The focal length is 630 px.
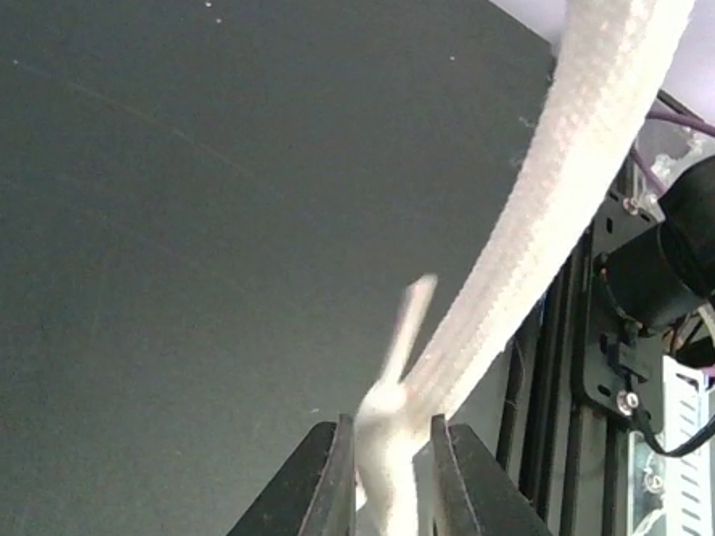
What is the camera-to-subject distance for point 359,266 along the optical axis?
1.218 feet

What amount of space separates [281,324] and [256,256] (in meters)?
0.04

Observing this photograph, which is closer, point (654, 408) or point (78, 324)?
point (78, 324)

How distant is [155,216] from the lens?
1.074 feet

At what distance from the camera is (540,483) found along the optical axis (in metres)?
0.36

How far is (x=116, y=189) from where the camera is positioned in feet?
1.06

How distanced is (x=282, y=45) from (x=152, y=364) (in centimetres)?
24.0

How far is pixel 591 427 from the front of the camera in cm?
38.9

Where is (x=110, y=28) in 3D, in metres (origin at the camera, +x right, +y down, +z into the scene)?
(-0.144, -0.140, 0.368)

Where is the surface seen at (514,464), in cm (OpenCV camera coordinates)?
(9.0, 11.2, 36.1)

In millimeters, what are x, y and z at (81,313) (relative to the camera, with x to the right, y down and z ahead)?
(-124, 20, 290)

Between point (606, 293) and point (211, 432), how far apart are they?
28.2 centimetres

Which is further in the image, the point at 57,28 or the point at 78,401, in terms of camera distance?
the point at 57,28

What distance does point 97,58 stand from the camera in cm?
35.4

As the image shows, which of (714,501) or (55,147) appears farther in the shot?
(714,501)

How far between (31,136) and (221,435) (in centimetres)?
17.5

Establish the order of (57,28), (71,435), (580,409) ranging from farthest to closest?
(580,409) > (57,28) > (71,435)

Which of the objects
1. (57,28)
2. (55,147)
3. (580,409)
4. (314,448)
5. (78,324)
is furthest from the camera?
(580,409)

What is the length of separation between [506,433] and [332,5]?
0.33 metres

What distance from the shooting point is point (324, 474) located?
0.08 meters

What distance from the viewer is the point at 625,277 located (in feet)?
1.37

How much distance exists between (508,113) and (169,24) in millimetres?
270

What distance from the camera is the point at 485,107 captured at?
1.639 feet
